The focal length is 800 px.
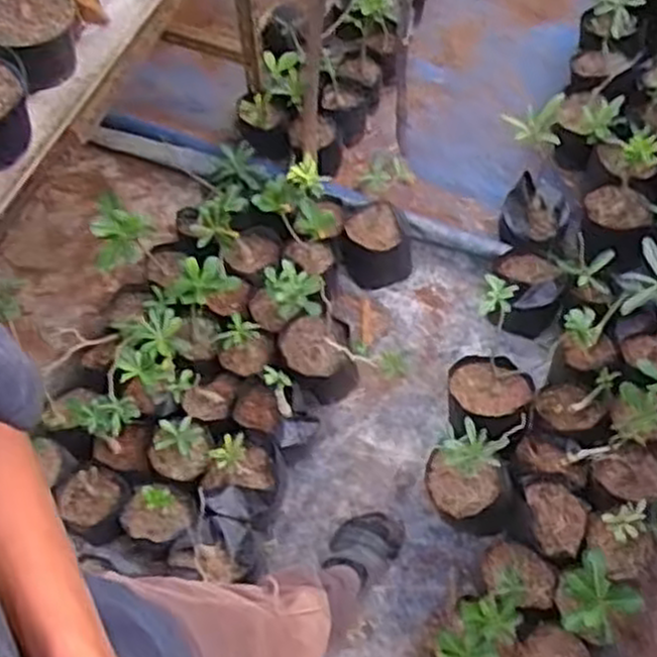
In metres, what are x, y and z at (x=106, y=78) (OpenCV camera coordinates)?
(-0.351, -0.396, 1.273)

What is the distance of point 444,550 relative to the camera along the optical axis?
4.949 ft

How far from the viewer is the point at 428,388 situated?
5.556ft

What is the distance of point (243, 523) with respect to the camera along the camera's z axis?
1.476 meters

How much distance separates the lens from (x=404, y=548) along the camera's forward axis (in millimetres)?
1522

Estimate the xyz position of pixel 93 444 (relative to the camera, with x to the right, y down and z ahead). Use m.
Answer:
(-0.452, 0.223, 1.547)

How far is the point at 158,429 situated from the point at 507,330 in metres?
0.759

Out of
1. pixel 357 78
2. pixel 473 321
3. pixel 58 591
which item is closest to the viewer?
pixel 58 591

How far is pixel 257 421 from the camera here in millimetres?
1555

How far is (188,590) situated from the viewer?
0.778 meters

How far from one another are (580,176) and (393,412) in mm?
760

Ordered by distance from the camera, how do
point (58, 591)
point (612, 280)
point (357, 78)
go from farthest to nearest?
point (357, 78) → point (612, 280) → point (58, 591)

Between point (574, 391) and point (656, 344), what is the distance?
188 mm

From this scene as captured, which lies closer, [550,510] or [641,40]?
[550,510]

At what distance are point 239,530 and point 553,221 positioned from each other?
94.1 cm

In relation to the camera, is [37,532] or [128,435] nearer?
[37,532]

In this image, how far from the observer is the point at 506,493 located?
56.80 inches

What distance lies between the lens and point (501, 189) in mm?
1975

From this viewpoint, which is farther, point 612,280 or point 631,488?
point 612,280

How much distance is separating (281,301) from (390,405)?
1.102 ft

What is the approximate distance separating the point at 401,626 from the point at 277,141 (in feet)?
3.622

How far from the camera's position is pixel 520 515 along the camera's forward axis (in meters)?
1.442

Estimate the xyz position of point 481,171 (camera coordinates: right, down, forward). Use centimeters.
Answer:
(37.9, -38.8, 196.3)
